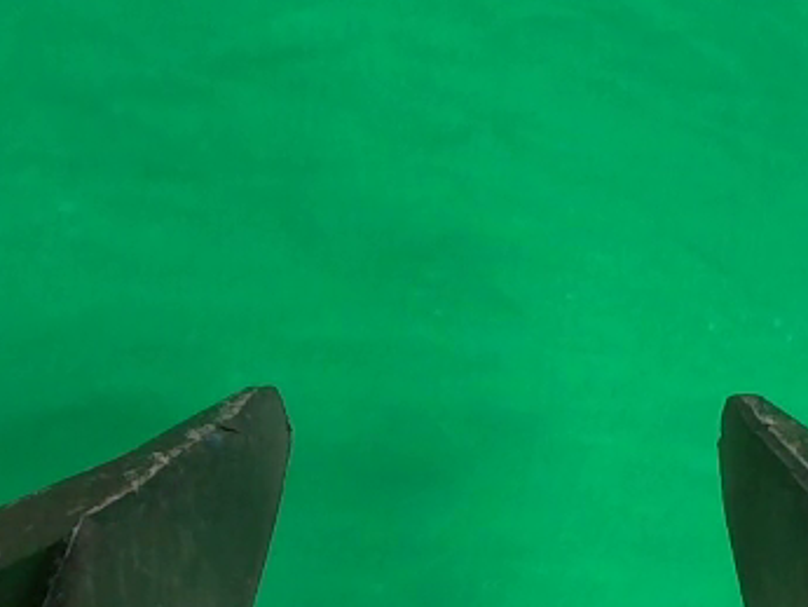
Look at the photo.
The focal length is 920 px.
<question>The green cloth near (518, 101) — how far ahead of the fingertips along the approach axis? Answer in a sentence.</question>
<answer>The remaining forward travel before the fingers are even with the green cloth near (518, 101) is 0.100 meters.</answer>
